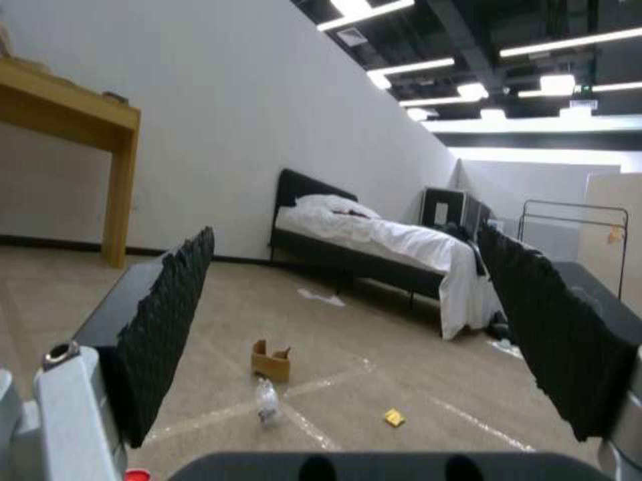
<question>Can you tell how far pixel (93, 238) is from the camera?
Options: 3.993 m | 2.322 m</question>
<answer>2.322 m</answer>
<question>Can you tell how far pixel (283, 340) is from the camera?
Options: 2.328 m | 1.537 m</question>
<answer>1.537 m</answer>
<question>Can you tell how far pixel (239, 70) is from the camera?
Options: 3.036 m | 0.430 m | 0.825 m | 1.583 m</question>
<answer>3.036 m</answer>
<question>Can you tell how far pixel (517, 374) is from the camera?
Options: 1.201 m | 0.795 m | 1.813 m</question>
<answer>1.813 m</answer>
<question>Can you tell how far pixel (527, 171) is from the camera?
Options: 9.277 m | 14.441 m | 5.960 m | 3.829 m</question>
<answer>5.960 m</answer>
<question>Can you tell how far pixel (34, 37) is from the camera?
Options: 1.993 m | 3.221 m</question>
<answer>1.993 m</answer>
